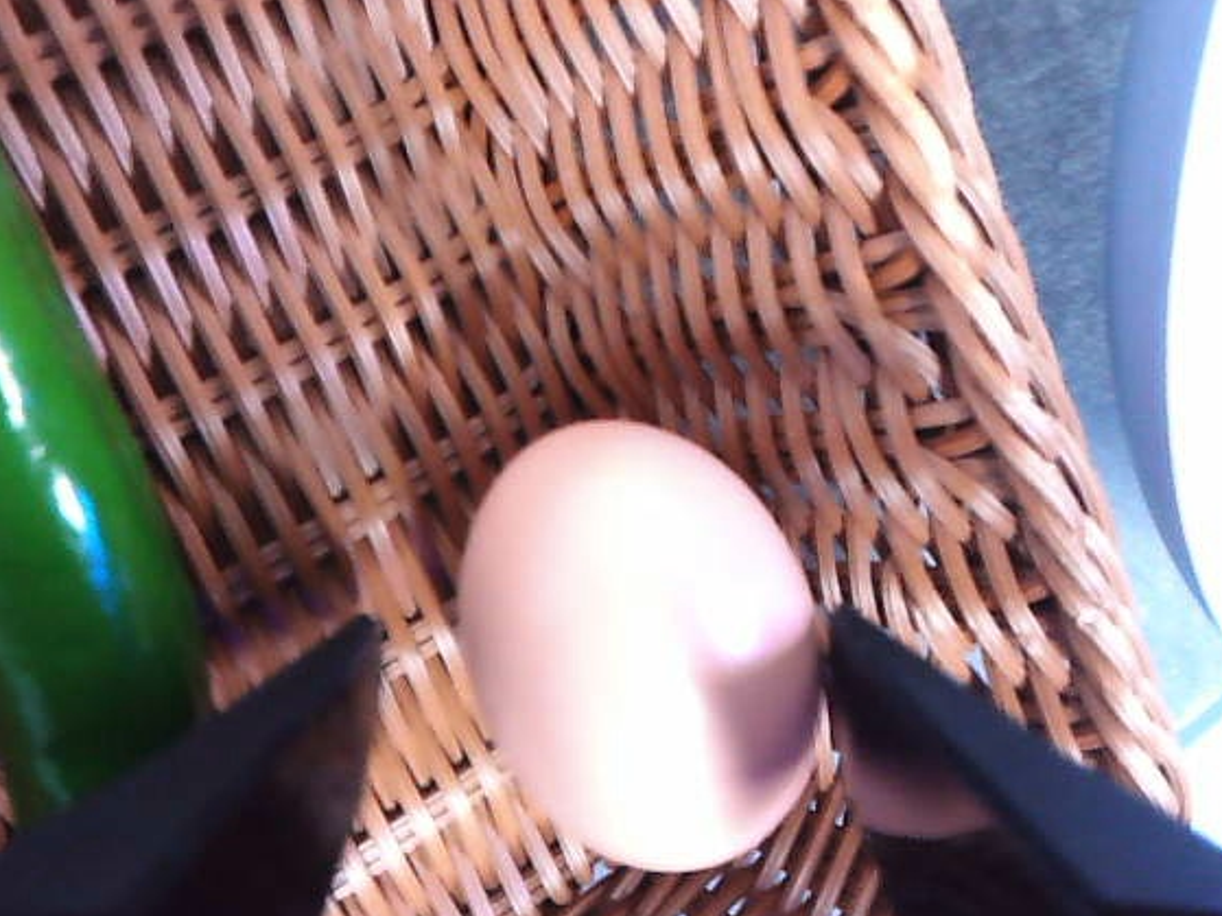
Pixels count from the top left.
- width across the egg (metres): 0.043
- depth of the basket (metres): 0.117
